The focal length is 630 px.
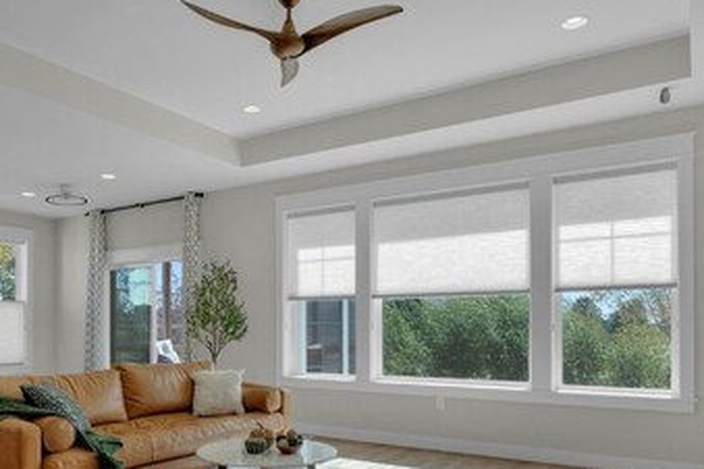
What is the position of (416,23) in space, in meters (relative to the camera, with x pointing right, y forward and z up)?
(0.37, 4.30, 1.31)

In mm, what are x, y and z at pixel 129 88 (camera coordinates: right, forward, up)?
(-1772, 4992, 1147)

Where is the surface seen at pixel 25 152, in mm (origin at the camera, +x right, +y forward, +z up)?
(-2976, 5552, 748)

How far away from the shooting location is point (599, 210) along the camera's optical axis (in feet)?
18.5

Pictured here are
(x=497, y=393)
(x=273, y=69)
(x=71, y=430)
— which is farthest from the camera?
(x=497, y=393)

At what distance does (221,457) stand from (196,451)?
608mm

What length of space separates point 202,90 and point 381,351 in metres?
3.14

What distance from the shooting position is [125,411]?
4.63 m

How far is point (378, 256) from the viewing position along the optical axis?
659 cm

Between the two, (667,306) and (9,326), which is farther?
(9,326)

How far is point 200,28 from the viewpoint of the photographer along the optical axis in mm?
4105

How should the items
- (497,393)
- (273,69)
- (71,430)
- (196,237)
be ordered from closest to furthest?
(71,430), (273,69), (497,393), (196,237)

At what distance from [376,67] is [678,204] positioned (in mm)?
2557

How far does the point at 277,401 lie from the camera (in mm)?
5095

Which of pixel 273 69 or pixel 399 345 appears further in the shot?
pixel 399 345

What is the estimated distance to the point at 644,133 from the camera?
5502 millimetres

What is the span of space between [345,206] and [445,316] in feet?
5.09

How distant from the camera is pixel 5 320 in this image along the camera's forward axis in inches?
314

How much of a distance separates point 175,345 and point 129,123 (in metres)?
3.66

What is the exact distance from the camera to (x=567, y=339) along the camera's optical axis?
18.6 ft

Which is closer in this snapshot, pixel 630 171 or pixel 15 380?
pixel 15 380

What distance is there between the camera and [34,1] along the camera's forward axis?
365cm

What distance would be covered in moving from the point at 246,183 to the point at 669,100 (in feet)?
13.5
